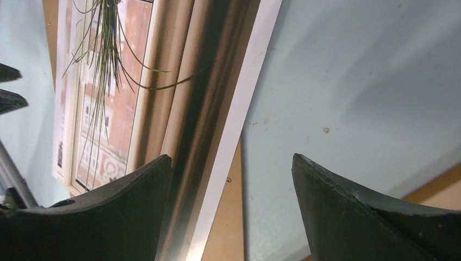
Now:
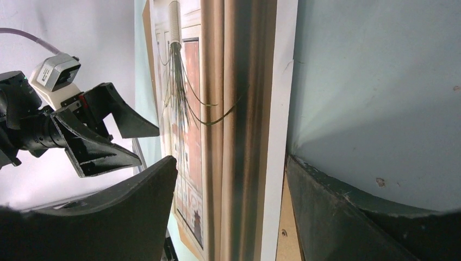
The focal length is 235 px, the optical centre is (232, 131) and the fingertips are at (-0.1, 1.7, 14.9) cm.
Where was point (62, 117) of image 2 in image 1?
out of view
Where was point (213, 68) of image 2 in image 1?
[170, 36]
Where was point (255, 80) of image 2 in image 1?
[224, 58]
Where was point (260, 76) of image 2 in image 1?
[230, 55]
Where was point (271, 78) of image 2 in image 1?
[242, 59]
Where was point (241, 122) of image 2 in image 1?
[199, 91]
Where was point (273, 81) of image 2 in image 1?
[244, 62]
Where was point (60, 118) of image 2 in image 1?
out of view
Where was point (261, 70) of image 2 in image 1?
[233, 51]
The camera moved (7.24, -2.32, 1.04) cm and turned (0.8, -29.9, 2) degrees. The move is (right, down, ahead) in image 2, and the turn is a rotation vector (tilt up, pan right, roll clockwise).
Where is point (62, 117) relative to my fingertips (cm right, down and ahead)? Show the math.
Match in image 1: out of view, so can't triangulate
Estimated depth ≈ 28.7 cm
Right of the camera ≈ -21.1 cm
Down from the camera ≈ -1.7 cm
From the fingertips = (right, down, depth) - fingertips = (-21.1, -1.7, 28.7) - (-0.1, 1.7, 14.9) = (-21.0, -3.4, 13.8) cm
Would closing now pinch that exact spot? no
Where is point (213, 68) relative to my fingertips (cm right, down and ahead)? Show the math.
Match in image 1: (170, 36)
Lens distortion: small
Without the rotation = (170, 36) rotated by (-0.8, 29.9, -2) degrees = (292, 40)
Parallax in x = 292 - 213 = 79 px
Pixels from centre = 292 - 232 = 60 px
Depth = (focal length * move right - pixels from centre * move ahead) / parallax = (235 * 7.24 - 60 * 1.04) / 79 = (1701.4 - 62.4) / 79 = 1639 / 79 = 20.7 cm
Right of the camera = (x - centre x) * depth / focal length = (213 - 232) * 20.7 / 235 = -1.7 cm
Down from the camera = (y - centre y) * depth / focal length = (68 - 131) * 20.7 / 235 = -5.5 cm
From the fingertips = (right, down, depth) - fingertips = (-1.7, -5.5, 20.7) - (-0.1, 1.7, 14.9) = (-1.6, -7.2, 5.8) cm
Would closing now pinch that exact spot? no
